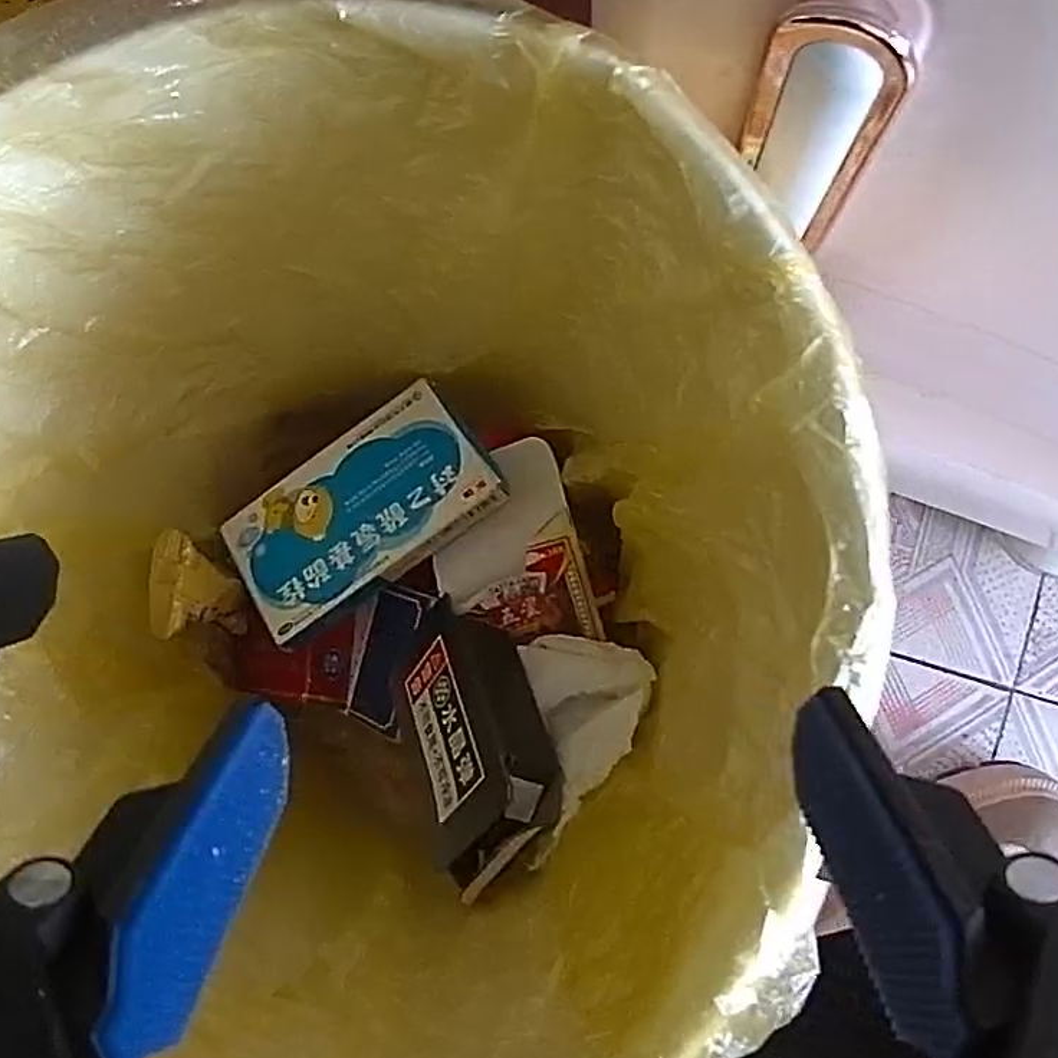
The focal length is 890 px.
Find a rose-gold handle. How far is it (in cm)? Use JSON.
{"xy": [828, 109], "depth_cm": 15.6}
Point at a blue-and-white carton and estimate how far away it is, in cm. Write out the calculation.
Pixel: (368, 512)
Opposite edges: (251, 596), (468, 435)
Apparent size = sqrt((468 - 251)^2 + (596 - 435)^2) = 270 px
Actual size: about 11.0 cm
Depth = focal length * actual size / apparent size = 890 * 11.0 / 270 = 36.3 cm
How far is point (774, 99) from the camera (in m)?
0.17
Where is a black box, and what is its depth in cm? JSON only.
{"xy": [469, 735], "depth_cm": 29.1}
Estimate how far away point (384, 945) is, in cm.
21.5
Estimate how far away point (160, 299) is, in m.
0.25
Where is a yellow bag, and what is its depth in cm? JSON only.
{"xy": [2, 253], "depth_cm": 19.4}
